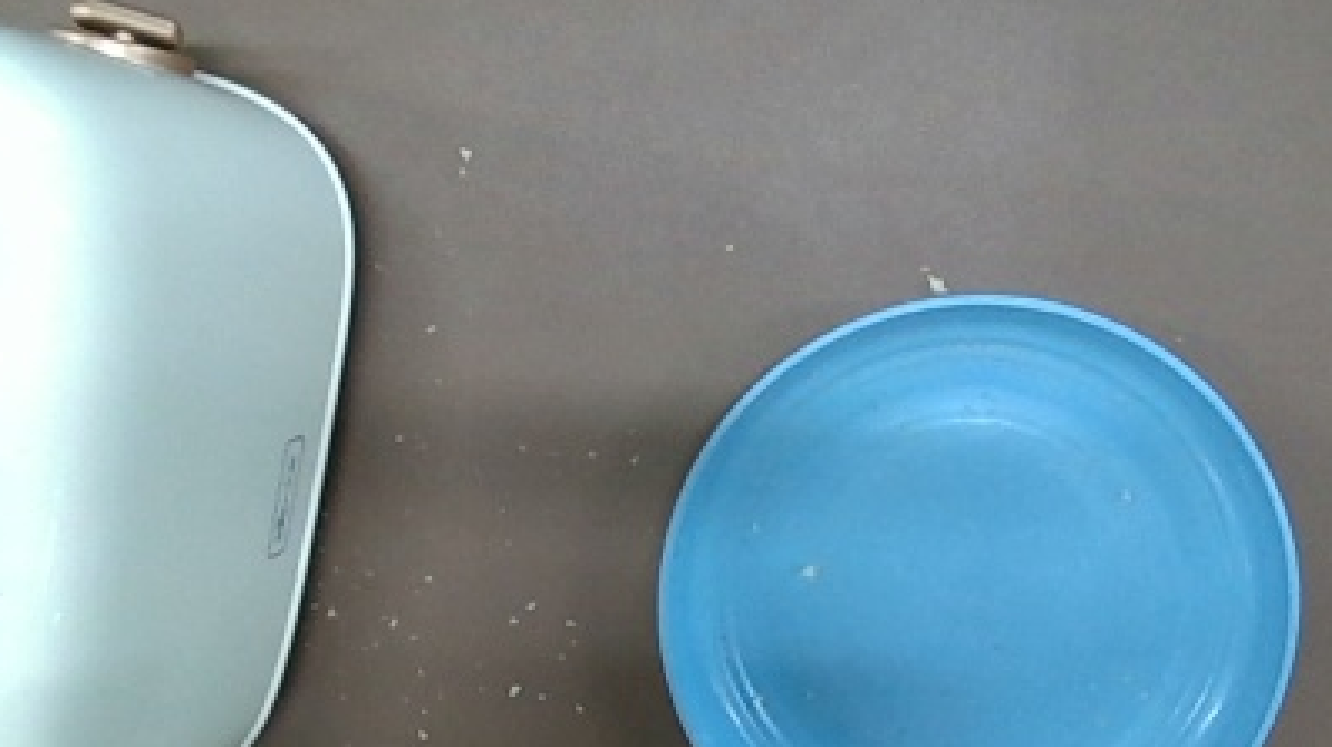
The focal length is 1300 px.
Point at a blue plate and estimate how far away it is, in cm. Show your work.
Location: (982, 567)
Edge pixels: (660, 602), (1296, 602)
Apparent size = 1296 - 660 = 636 px
True size ~ 19.8 cm
Depth = focal length * true size / apparent size = 1300 * 19.8 / 636 = 40.5 cm
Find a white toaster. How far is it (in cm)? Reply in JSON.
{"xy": [31, 273], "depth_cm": 26.6}
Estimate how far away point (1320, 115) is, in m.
0.400
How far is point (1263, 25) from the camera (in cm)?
39.6
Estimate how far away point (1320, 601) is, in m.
0.425
